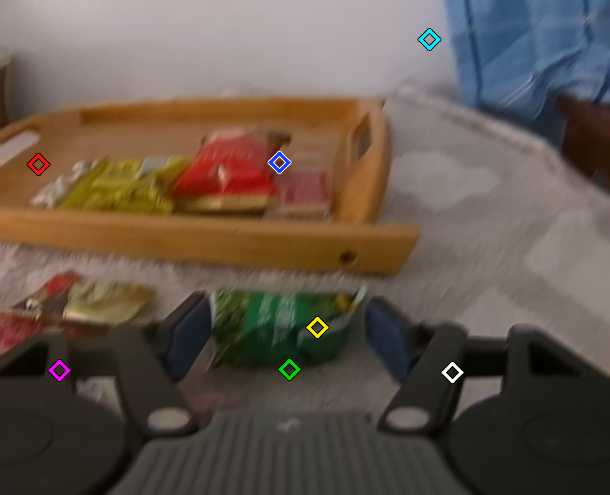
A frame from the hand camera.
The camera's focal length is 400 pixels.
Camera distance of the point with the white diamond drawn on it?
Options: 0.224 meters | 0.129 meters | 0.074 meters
0.074 meters
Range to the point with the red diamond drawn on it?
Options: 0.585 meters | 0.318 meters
0.318 meters
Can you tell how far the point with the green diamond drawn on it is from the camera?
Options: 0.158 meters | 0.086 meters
0.158 meters
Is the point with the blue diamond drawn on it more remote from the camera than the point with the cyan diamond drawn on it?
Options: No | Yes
No
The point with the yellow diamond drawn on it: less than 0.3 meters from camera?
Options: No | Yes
Yes
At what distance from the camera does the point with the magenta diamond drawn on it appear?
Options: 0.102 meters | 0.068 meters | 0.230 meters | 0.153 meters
0.068 meters
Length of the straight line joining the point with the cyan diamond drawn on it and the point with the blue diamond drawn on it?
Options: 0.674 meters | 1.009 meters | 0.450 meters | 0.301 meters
0.450 meters
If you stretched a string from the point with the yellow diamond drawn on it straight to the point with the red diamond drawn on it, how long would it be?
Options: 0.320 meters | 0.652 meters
0.320 meters
